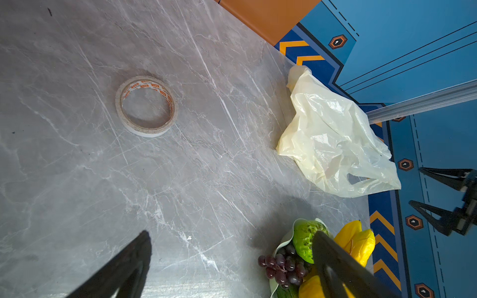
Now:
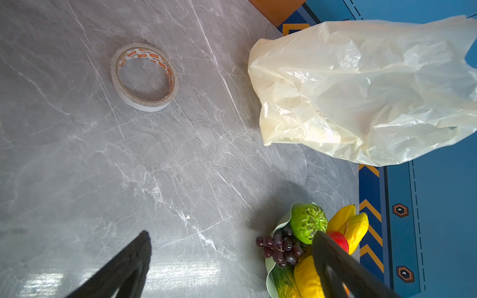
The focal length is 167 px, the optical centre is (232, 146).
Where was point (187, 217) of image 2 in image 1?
[188, 237]
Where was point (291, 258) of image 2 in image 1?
[294, 279]
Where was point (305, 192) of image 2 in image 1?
[310, 206]
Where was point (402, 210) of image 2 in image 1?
[416, 222]
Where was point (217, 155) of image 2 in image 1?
[217, 174]
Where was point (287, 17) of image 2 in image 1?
[283, 36]
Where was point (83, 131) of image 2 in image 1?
[90, 160]
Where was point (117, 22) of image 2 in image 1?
[121, 58]
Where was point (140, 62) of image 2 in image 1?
[143, 91]
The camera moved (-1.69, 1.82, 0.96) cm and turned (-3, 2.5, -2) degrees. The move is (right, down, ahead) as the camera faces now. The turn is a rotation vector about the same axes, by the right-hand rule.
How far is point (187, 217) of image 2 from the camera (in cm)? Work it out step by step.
Match in image 1: (188, 237)
Lens distortion: small, but non-square pixels can throw off triangulation
Estimated depth: about 29.0 cm
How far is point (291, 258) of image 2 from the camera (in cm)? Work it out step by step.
Match in image 1: (294, 279)
Lens distortion: small, but non-square pixels can throw off triangulation
Estimated depth: about 30.2 cm
